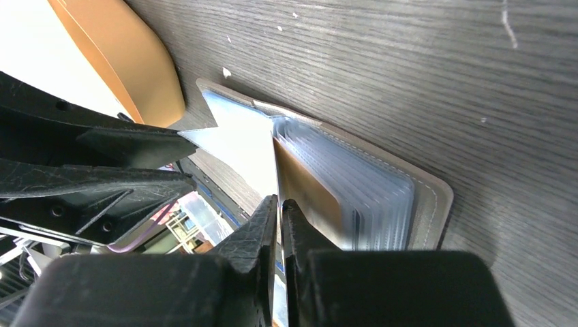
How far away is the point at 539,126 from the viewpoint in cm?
6.5

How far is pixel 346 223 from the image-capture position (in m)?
0.122

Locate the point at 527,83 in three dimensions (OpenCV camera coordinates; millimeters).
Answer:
(52, -18, 62)

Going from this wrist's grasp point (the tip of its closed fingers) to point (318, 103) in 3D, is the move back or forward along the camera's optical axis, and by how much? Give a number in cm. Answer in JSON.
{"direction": "back", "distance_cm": 2.8}

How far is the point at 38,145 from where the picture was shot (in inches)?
6.92

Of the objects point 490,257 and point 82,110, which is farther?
point 82,110

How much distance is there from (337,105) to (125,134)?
0.433 feet

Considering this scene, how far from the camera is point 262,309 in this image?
0.071 m

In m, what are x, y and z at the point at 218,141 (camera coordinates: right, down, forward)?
(-0.045, -0.017, 0.199)

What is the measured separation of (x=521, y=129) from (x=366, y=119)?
4.6 cm

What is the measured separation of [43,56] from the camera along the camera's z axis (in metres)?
0.624

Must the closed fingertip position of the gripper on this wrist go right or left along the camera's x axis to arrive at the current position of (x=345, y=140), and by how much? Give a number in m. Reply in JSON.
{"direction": "right", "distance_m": 0.027}

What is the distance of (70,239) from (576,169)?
229mm

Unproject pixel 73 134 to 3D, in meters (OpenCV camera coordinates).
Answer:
(-0.127, -0.020, 0.174)

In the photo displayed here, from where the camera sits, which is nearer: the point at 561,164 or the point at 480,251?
the point at 561,164

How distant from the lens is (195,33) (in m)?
0.175

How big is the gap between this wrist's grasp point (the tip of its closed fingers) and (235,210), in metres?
0.240

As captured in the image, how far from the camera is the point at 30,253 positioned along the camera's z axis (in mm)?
691

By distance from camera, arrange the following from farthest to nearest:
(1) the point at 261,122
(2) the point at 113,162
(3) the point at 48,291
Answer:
(2) the point at 113,162 > (1) the point at 261,122 > (3) the point at 48,291

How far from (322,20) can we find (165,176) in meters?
0.117

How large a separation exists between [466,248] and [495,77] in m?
0.064

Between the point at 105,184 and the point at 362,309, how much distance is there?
163mm

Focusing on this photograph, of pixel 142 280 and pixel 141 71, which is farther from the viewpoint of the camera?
pixel 141 71

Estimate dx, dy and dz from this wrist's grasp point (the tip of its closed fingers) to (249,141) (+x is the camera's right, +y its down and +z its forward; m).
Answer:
(-0.019, -0.034, 0.035)

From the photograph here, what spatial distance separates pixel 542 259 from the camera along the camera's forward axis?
8.3cm

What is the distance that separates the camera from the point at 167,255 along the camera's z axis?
3.5 cm

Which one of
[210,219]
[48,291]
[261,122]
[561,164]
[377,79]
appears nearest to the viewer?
[48,291]
